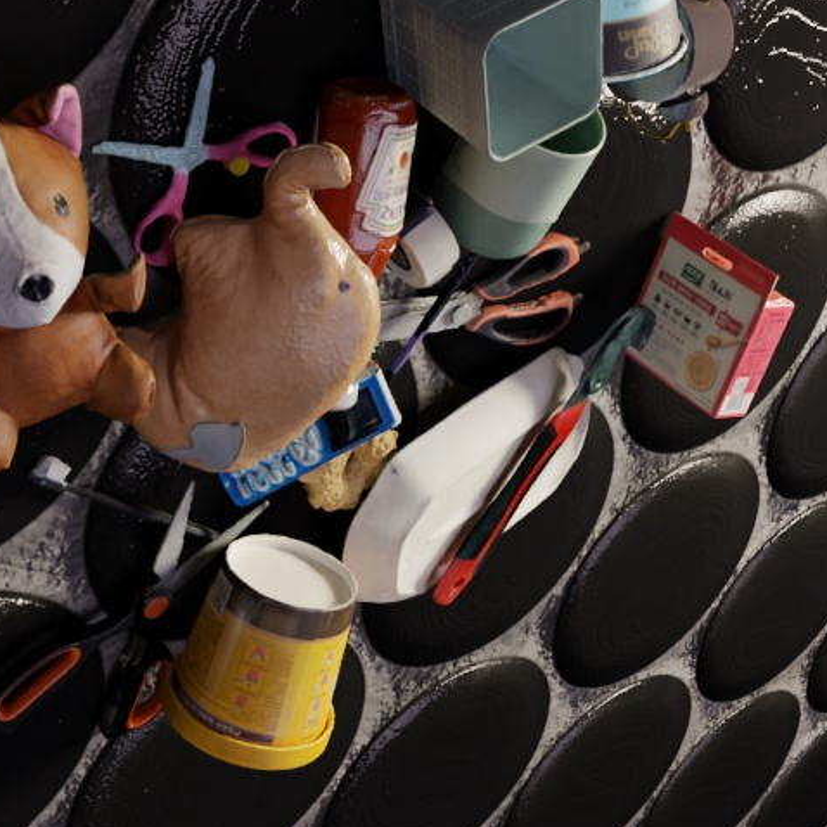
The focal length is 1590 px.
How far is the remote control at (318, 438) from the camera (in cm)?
103.5
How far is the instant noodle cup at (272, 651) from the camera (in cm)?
105.8
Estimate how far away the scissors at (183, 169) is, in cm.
91.7
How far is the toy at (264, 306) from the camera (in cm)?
92.3
